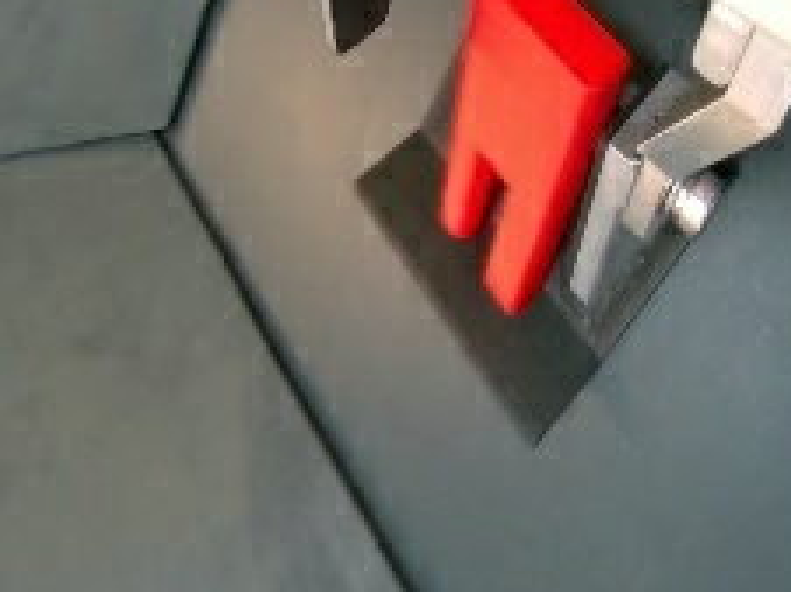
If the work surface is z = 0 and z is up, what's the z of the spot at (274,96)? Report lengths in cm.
0.0 cm.
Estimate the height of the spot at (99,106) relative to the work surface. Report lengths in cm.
3.5 cm.
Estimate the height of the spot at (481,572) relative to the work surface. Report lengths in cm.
0.0 cm.
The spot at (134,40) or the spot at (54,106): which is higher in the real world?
The spot at (54,106).
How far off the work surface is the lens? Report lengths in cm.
23.1 cm.
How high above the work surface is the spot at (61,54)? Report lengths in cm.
5.5 cm.
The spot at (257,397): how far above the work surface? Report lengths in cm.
2.1 cm.
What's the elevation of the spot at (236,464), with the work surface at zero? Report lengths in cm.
3.9 cm.
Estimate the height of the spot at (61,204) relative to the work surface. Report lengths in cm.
5.5 cm.
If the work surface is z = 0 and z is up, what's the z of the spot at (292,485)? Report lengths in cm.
2.5 cm.
